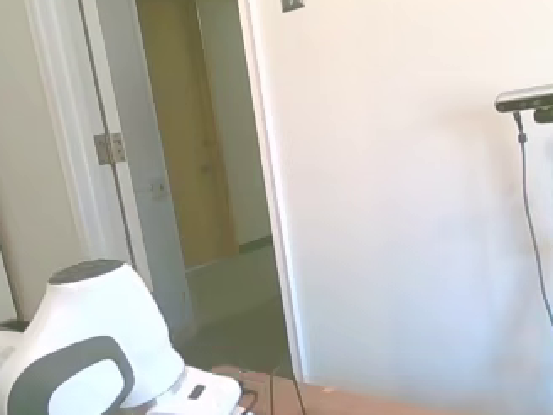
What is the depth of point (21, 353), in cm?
54.3
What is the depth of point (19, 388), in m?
0.522
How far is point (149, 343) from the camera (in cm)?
60.7
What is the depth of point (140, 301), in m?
0.602
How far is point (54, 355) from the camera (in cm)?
54.0
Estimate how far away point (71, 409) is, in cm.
54.1
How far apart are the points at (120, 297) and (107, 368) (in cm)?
6.5
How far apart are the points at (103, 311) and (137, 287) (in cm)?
4.0
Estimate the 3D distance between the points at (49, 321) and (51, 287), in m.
0.034
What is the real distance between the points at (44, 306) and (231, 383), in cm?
18.7
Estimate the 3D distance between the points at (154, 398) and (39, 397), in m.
0.118
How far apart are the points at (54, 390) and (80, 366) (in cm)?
2.6
